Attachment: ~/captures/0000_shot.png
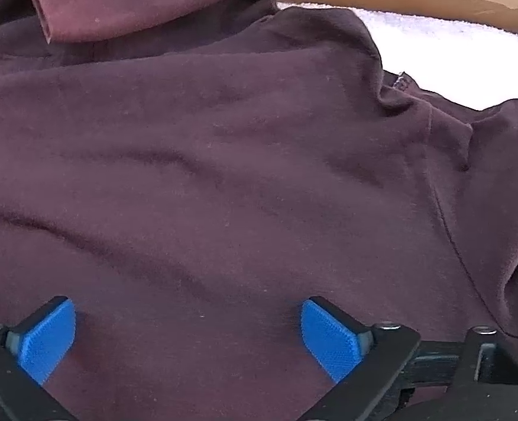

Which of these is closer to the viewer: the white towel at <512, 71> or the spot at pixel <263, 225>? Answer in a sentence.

The spot at pixel <263, 225> sits closer.

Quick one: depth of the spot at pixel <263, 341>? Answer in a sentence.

I'd say 14.9 cm.

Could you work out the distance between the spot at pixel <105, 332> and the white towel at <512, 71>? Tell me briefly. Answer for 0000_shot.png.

Around 27.0 cm, point to point.

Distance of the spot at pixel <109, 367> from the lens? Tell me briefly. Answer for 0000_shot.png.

Roughly 14.0 cm from the viewpoint.

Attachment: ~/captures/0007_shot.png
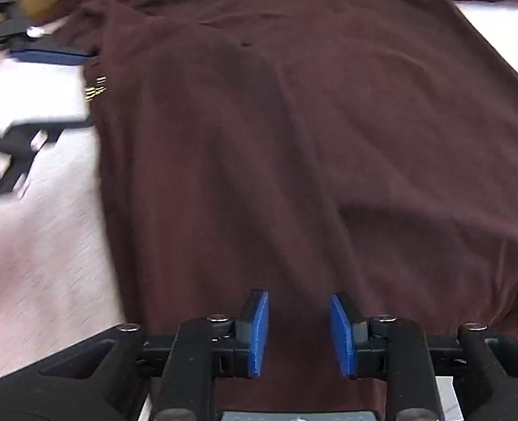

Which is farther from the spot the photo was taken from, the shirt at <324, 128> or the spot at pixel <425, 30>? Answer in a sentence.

My answer is the spot at pixel <425, 30>.

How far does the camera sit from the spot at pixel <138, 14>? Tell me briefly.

Somewhere near 31.7 cm.

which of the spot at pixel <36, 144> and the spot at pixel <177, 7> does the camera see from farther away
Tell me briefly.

The spot at pixel <177, 7>, by depth.

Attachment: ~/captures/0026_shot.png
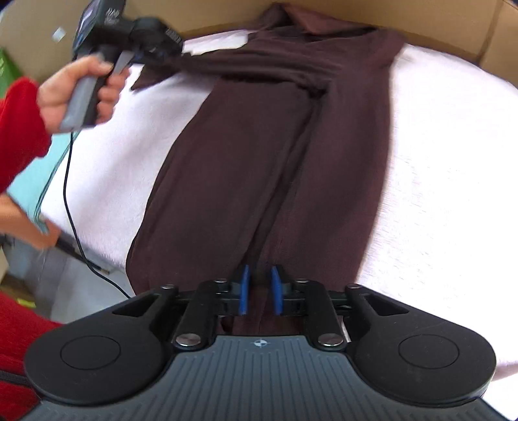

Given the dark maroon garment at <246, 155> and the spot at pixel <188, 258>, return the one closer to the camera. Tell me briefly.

the spot at pixel <188, 258>

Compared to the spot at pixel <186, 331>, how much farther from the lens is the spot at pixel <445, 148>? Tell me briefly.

About 12.6 cm.

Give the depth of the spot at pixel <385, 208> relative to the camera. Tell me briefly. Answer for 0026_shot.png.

18.0 cm.

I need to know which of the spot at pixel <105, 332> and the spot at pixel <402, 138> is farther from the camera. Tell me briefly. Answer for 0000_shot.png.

Probably the spot at pixel <402, 138>.

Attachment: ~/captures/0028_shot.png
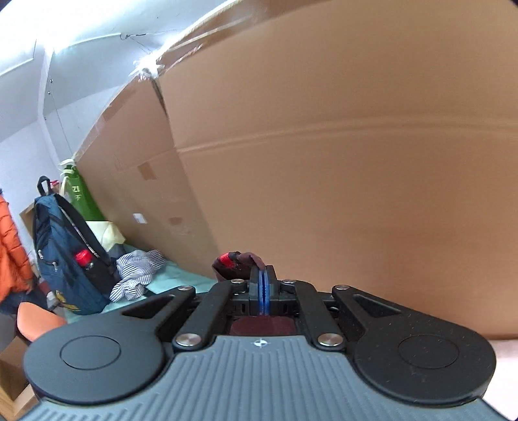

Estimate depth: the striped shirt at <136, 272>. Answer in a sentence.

The striped shirt at <136, 272> sits about 73.3 cm away.

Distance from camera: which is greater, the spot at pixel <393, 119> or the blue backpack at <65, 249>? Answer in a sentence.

That would be the blue backpack at <65, 249>.

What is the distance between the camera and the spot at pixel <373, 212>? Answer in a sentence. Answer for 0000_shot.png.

The spot at pixel <373, 212> sits about 17.2 cm away.

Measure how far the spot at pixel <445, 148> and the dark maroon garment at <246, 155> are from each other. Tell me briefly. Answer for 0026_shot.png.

About 20.5 cm, straight-line.

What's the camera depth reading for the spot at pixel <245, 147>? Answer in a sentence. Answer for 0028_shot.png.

It's roughly 30.3 cm from the lens.

